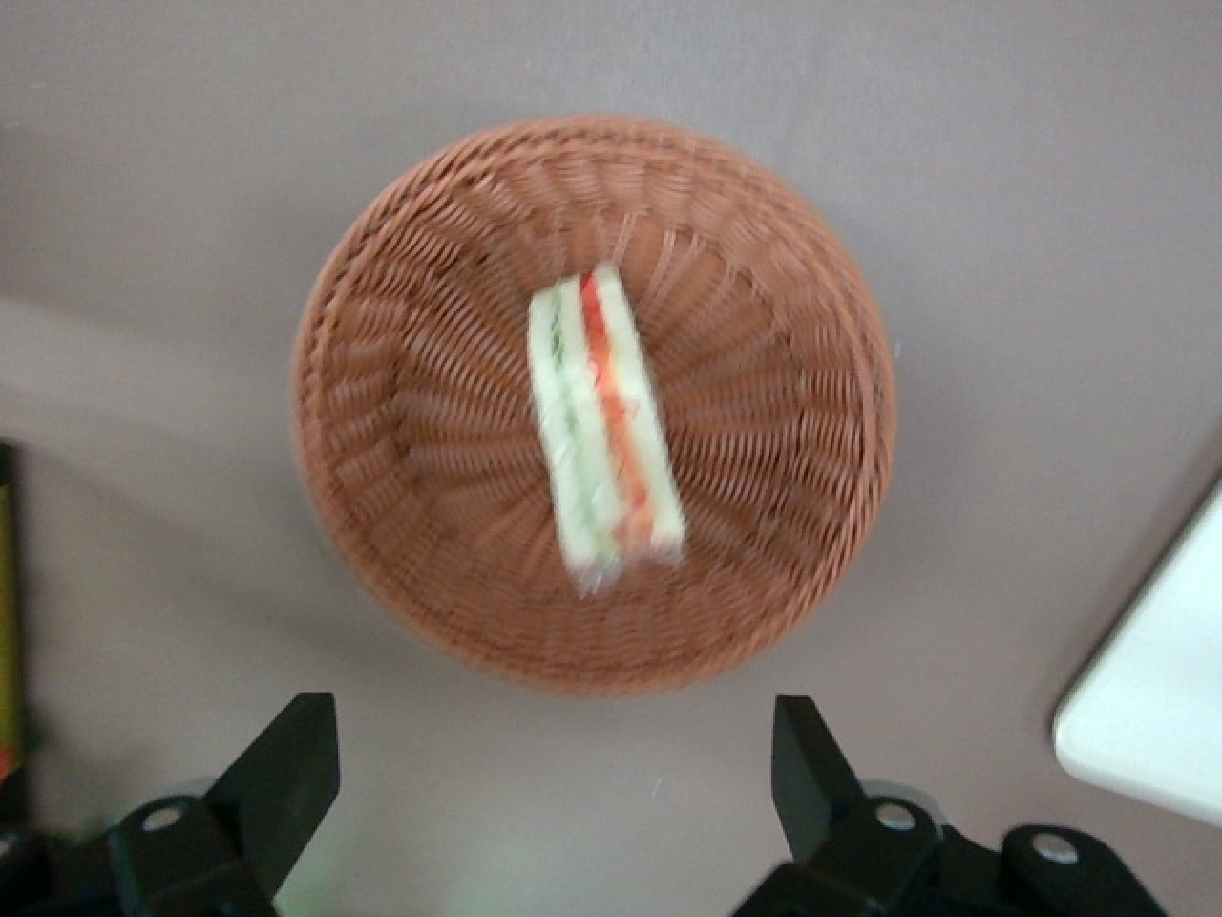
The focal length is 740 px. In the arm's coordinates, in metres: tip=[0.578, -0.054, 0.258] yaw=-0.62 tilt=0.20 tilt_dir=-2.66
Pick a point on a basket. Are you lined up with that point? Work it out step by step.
Basket: pixel (757, 319)
Going straight down, the gripper lands at: (615, 477)
Error right in the picture ~ 0.064 m
Error up in the picture ~ 0.050 m
Picture right, in the arm's axes = (cos(yaw), sin(yaw)) = (cos(-0.62), sin(-0.62)) = (0.814, -0.581)
Picture up, in the arm's axes = (-sin(yaw), cos(yaw)) = (0.581, 0.814)
Move = error right * picture right + error up * picture up = 0.064 * (0.814, -0.581) + 0.050 * (0.581, 0.814) = (0.081, 0.004) m
New position = tip + move = (0.578, -0.054) + (0.081, 0.004) = (0.659, -0.050) m
Distance to move = sqrt(0.081**2 + 0.004**2) = 0.081 m
Lined up (within 0.02 m)? 0.081 >= 0.02, so no
